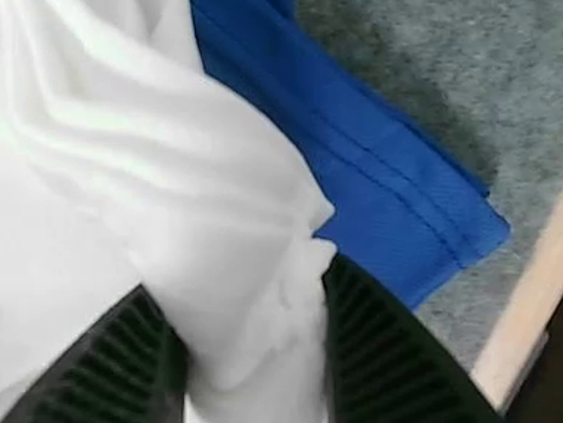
Is point column 27, row 96 farther from the camera than point column 419, row 123, or is it the other way around?
(A) point column 419, row 123 (B) point column 27, row 96

(A) point column 419, row 123

Is the blue shirt near column 358, row 165 farther from the camera than point column 233, row 380, or is it the other way around?
(A) point column 233, row 380 (B) the blue shirt near column 358, row 165

(B) the blue shirt near column 358, row 165

Is point column 351, row 139 farther from the camera than point column 44, row 34, or is it the other way around?
(A) point column 351, row 139 (B) point column 44, row 34

(A) point column 351, row 139

Is point column 87, row 277 farther from the camera than point column 220, row 347, or is it the other way around?
(A) point column 220, row 347 (B) point column 87, row 277

(B) point column 87, row 277

How long would a straight line from point column 419, row 123 to the blue shirt near column 358, row 165 be?
(A) 2.6 cm (B) 1.5 cm

(A) 2.6 cm

Point column 27, row 96 to point column 220, row 347, how far?
(A) 12.7 cm (B) 6.9 cm

(B) 6.9 cm

Distance of point column 87, row 277 relative to point column 233, row 380?
(A) 2.2 cm (B) 4.4 cm (C) 6.2 cm (D) 3.1 cm

(C) 6.2 cm

